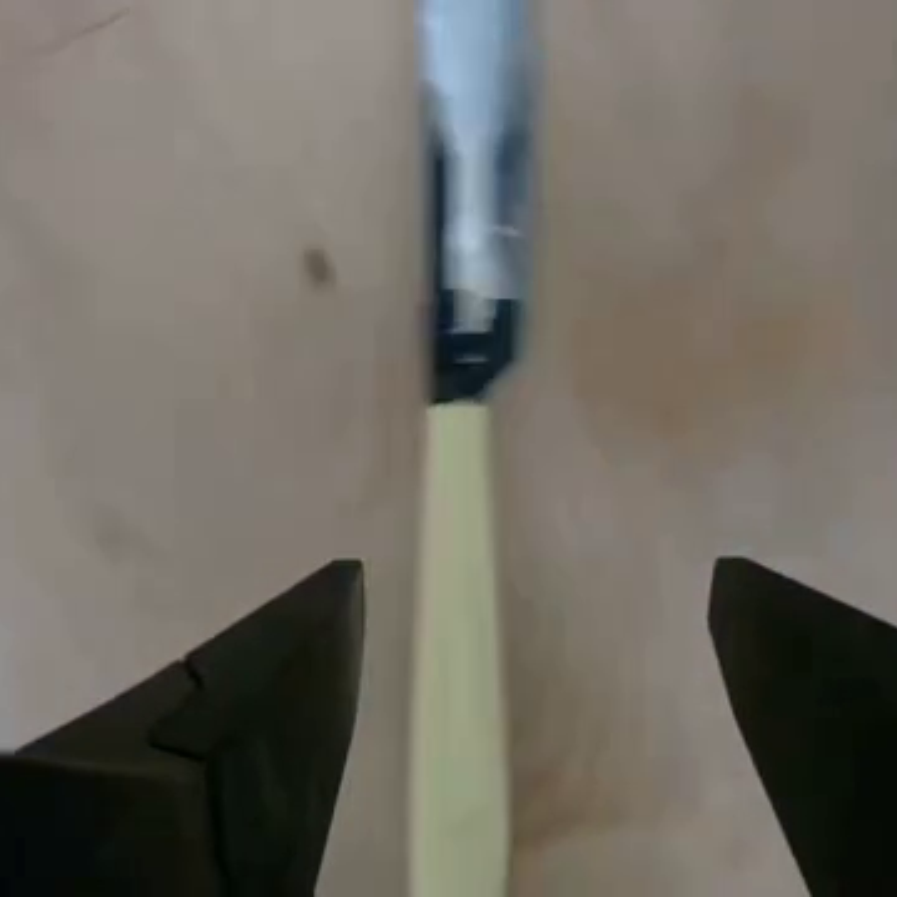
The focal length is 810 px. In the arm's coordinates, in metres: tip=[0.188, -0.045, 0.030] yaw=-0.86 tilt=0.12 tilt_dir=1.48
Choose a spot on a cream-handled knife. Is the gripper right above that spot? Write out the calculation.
Cream-handled knife: at (459, 599)
Spot straight below the gripper: (533, 500)
Offset right in the picture ≈ -0.013 m
Offset up in the picture ≈ -0.019 m
Picture right, in the arm's axes = (cos(yaw), sin(yaw)) = (cos(-0.86), sin(-0.86)) = (0.652, -0.758)
Picture up, in the arm's axes = (-sin(yaw), cos(yaw)) = (0.758, 0.652)
Move = offset right · picture right + offset up · picture up = -0.013 · (0.652, -0.758) + (-0.019) · (0.758, 0.652) = (-0.023, -0.003) m
Target = tip + move = (0.188, -0.045) + (-0.023, -0.003) = (0.165, -0.048) m
Distance to move = √((-0.023)² + (-0.003)²) = 0.023 m
Lined up (within 0.02 m)? 0.023 ≥ 0.02, so no
